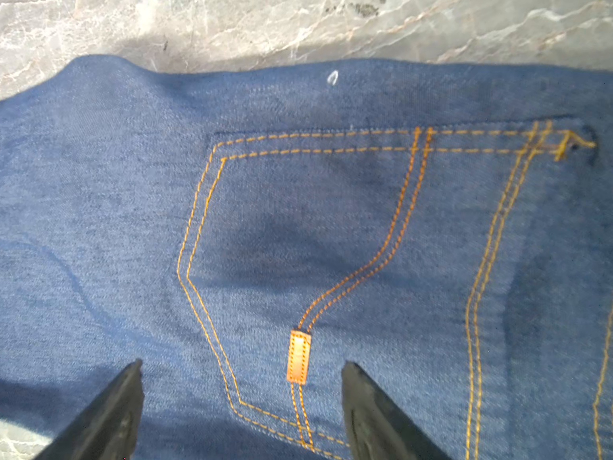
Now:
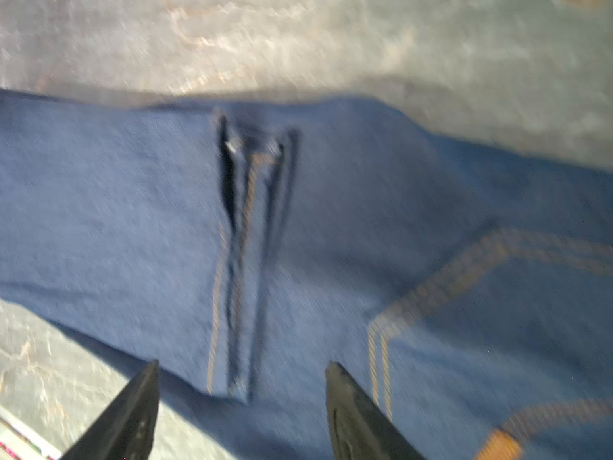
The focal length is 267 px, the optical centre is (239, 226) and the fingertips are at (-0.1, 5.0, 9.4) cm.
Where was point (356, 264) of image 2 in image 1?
[145, 216]
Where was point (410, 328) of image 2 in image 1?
[195, 259]
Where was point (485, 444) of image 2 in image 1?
[290, 347]
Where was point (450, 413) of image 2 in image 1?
[262, 330]
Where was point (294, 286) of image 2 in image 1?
[103, 256]
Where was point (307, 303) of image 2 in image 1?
[121, 269]
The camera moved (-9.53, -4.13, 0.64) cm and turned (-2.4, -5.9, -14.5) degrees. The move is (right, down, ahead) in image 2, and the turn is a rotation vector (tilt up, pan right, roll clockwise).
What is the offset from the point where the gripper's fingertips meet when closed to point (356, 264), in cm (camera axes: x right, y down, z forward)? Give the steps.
In image 1: (145, 216)
Lens distortion: small
Corrected for the turn = (145, 216) rotated by (2.4, 5.9, 14.5) degrees = (181, 186)
Parallax in x = 181 - 356 = -175 px
Pixels from centre = 181 - 239 = -58 px
Depth = (focal length * move right - pixels from centre * move ahead) / parallax = (267 * (-9.53) - (-58) * 0.64) / (-175) = (-2544.51 - (-37.12)) / (-175) = -2507.39 / (-175) = 14.3 cm
Right of the camera = (x - centre x) * depth / focal length = (356 - 239) * 14.3 / 267 = 6.3 cm
Down from the camera = (y - centre y) * depth / focal length = (264 - 226) * 14.3 / 267 = 2.0 cm
Offset = (right, down, depth) - fingertips = (6.3, 2.0, 14.3) - (-0.1, 5.0, 9.4) = (6.4, -3.0, 4.9) cm
Between the fingers? no
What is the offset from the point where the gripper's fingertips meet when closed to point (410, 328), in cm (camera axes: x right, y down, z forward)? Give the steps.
In image 1: (195, 259)
Lens distortion: small
Corrected for the turn = (195, 259) rotated by (2.4, 5.9, 14.5) degrees = (217, 239)
Parallax in x = 217 - 410 = -193 px
Pixels from centre = 217 - 239 = -22 px
Depth = (focal length * move right - pixels from centre * move ahead) / parallax = (267 * (-9.53) - (-22) * 0.64) / (-193) = (-2544.51 - (-14.08)) / (-193) = -2530.43 / (-193) = 13.1 cm
Right of the camera ≈ 8.4 cm
Down from the camera ≈ 4.7 cm
Offset = (right, down, depth) - fingertips = (8.4, 4.7, 13.1) - (-0.1, 5.0, 9.4) = (8.5, -0.3, 3.7) cm
Between the fingers? no
